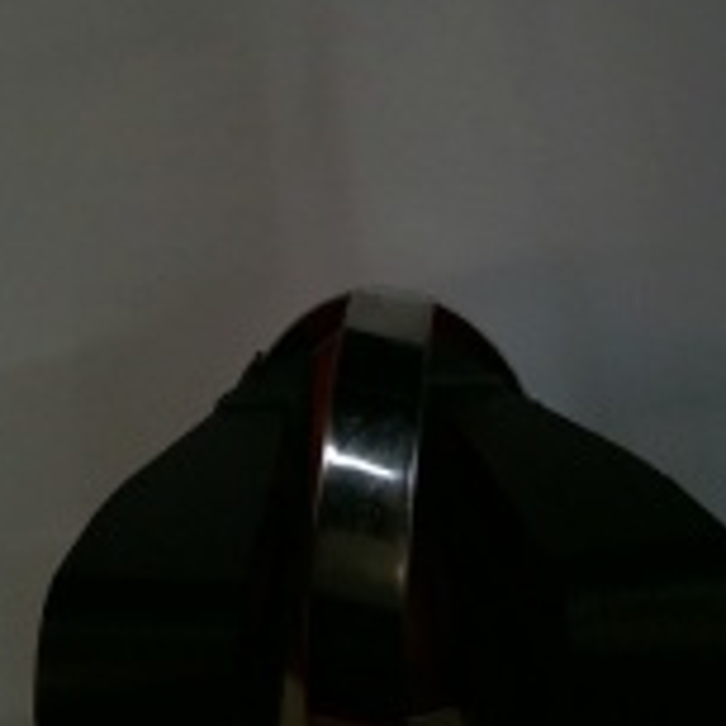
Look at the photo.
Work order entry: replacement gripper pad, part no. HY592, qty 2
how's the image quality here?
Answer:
Very dim and a bit blurry.
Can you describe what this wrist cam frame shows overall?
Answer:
A dark shape with sloping sides fills the lower part of the frame, with a shiny curved metallic band running up its middle and hints of red beside the band. Behind it is a plain greyish surface with soft shadows and nothing else distinct on it.
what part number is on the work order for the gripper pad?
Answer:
The part number is HY592.
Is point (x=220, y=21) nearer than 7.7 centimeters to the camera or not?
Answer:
Nope.
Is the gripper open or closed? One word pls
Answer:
Closed
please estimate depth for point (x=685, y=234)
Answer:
Roughly 15.2 centimeters.
